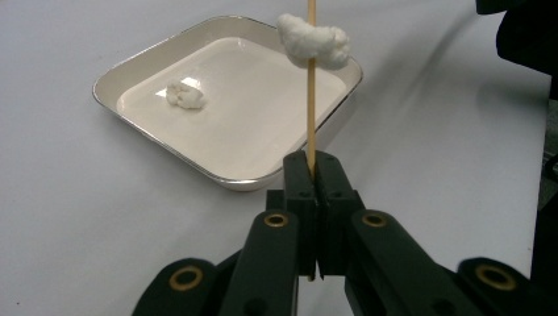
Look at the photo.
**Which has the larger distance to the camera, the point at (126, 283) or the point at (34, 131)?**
It's the point at (34, 131).

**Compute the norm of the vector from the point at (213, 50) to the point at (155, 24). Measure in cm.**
About 8.3cm apart.

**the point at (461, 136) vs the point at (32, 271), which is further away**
The point at (461, 136) is more distant.

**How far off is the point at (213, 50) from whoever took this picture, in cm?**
About 25.3cm from the camera.

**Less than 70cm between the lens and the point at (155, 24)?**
Yes.

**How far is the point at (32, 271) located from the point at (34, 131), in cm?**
I'd say 10.1cm.

